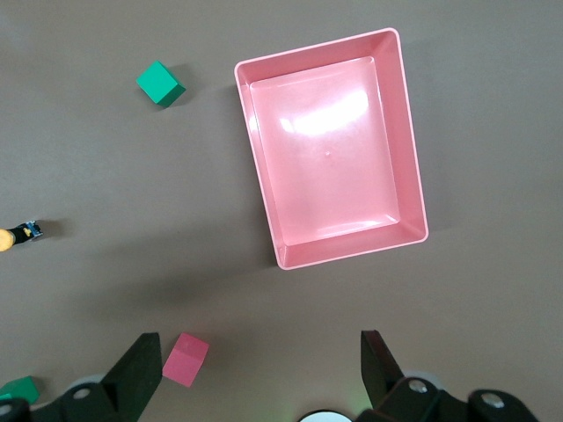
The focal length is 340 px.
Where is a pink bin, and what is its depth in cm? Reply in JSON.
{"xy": [406, 132], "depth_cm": 51.3}
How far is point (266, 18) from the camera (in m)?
0.564
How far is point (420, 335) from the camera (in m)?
0.666
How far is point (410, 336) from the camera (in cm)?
66.6
